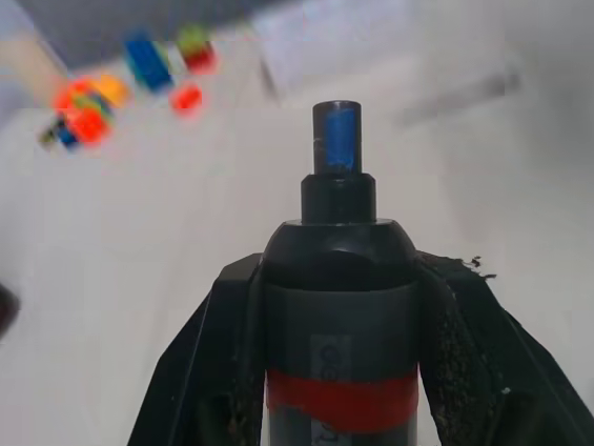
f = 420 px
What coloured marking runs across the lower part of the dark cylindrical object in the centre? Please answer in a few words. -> A wide red band.
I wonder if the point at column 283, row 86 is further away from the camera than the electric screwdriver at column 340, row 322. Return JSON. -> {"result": true}
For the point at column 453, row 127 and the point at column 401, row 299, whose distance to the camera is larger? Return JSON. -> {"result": "point at column 453, row 127"}
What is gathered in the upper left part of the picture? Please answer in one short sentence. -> It is a blurred group of small, brightly coloured objects resembling toy blocks.
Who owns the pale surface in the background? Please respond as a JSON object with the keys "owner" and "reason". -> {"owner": null, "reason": "The owner cannot be determined from the photograph."}
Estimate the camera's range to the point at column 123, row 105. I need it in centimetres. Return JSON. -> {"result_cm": 52.4}
